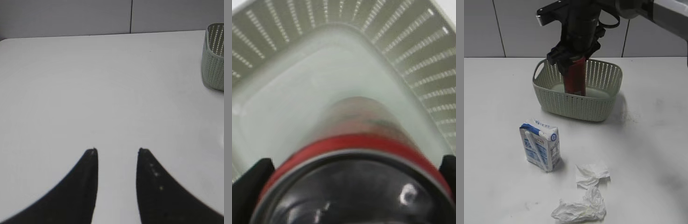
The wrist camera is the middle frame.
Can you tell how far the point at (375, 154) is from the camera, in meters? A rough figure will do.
about 0.08 meters
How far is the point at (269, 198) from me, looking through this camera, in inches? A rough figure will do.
about 3 inches
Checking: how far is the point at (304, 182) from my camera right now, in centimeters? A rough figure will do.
about 8 centimeters
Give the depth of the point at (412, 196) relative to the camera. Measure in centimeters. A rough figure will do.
about 8 centimeters
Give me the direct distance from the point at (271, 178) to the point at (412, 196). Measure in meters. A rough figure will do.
about 0.04 meters
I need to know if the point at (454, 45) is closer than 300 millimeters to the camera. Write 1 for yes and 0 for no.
1
